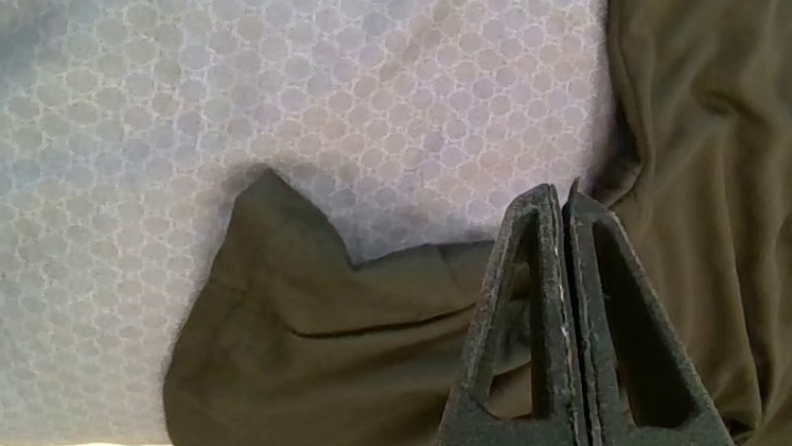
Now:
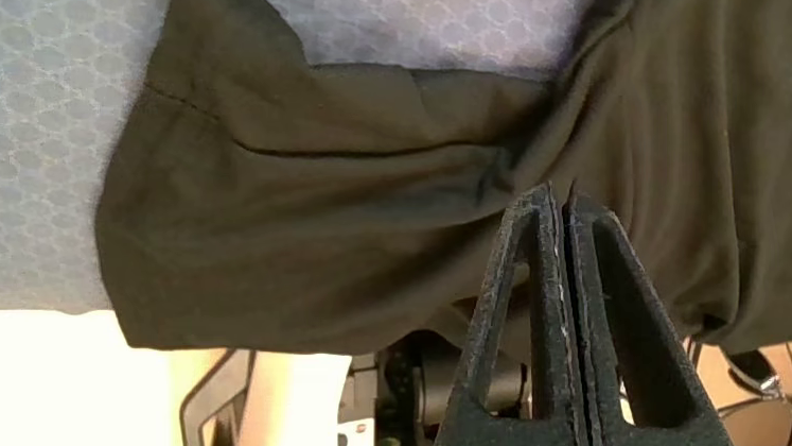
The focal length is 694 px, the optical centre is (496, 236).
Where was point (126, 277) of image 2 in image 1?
[189, 430]
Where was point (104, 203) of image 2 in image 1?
[172, 371]
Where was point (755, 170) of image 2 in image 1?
[765, 298]
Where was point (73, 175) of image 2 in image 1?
[146, 350]
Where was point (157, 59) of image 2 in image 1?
[220, 258]
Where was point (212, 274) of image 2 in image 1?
[266, 427]
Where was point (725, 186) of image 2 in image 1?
[737, 316]
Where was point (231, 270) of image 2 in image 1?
[283, 423]
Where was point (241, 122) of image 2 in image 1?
[293, 312]
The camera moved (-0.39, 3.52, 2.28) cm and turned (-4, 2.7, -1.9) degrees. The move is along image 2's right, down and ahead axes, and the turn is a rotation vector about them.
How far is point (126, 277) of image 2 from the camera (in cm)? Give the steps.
Match in image 1: (189, 430)
Lens distortion: small
With the camera's turn undone = (189, 430) rotated by (4, -2.7, 1.9) degrees = (149, 372)
Disparity in y = 372 - 277 = 95 px
Pixels from centre = 372 - 236 = 136 px
Depth = (focal length * move down - pixels from centre * move ahead) / disparity = (694 * 3.52 - 136 * 2.28) / 95 = (2442.88 - 310.08) / 95 = 2132.8 / 95 = 22.5 cm
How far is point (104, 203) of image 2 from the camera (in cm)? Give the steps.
Match in image 1: (172, 371)
Lens distortion: small
With the camera's turn undone = (172, 371) rotated by (4, -2.7, 1.9) degrees = (131, 312)
Disparity in y = 312 - 203 = 109 px
Pixels from centre = 312 - 236 = 76 px
Depth = (focal length * move down - pixels from centre * move ahead) / disparity = (694 * 3.52 - 76 * 2.28) / 109 = (2442.88 - 173.28) / 109 = 2269.6 / 109 = 20.8 cm
